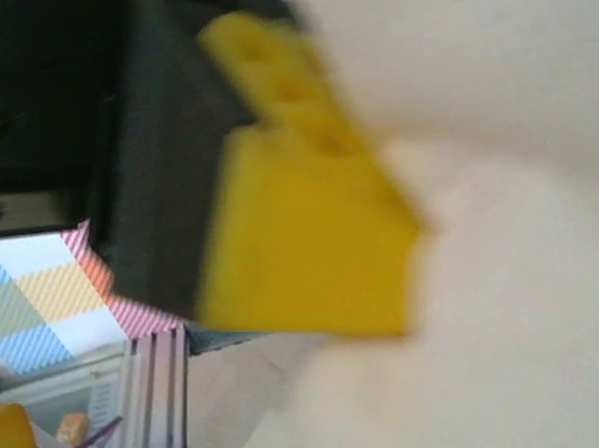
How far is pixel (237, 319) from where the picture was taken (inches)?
Roughly 3.5 in from the viewpoint.
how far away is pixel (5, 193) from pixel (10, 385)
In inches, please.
I get 31.6 in.
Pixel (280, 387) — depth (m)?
0.692 m, roughly.
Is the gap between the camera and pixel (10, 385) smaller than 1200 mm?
Yep.
